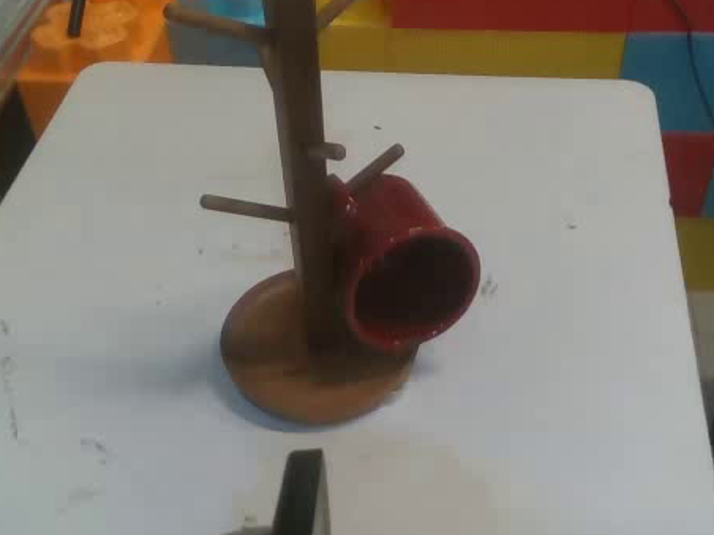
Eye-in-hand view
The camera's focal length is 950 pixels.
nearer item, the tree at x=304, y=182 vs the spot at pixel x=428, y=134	the tree at x=304, y=182
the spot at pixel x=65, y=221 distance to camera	33 in
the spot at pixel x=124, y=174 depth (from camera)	35 in
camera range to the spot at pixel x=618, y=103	37 in
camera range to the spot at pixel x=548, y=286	30 in
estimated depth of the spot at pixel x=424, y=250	27 in
